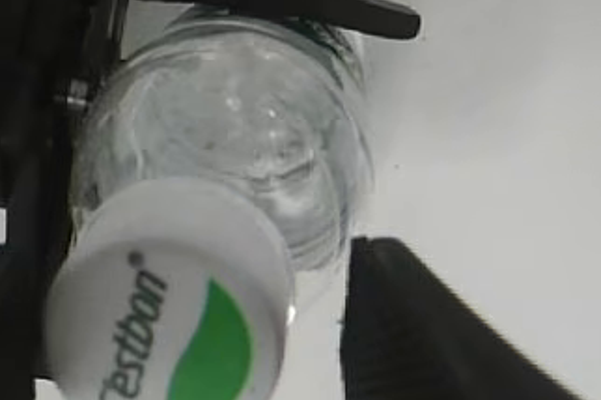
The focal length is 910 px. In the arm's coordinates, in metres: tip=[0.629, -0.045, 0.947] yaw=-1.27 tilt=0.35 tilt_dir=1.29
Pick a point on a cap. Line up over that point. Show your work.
Cap: at (167, 339)
Spot straight below the gripper: (189, 307)
Gap right in the image: about 0.002 m
Gap up in the image: about 0.004 m
Image right, in the arm's axes = (cos(yaw), sin(yaw)) = (cos(-1.27), sin(-1.27)) = (0.296, -0.955)
Image up, in the arm's axes = (-sin(yaw), cos(yaw)) = (0.955, 0.296)
Move = gap right * image right + gap up * image up = 0.002 * (0.296, -0.955) + 0.004 * (0.955, 0.296) = (0.004, -0.001) m
Goal = tip + move = (0.629, -0.045) + (0.004, -0.001) = (0.633, -0.046) m
Distance to move = sqrt(0.004^2 + (-0.001)^2) = 0.004 m
Already lined up (within 0.02 m)? 0.004 < 0.02, so yes
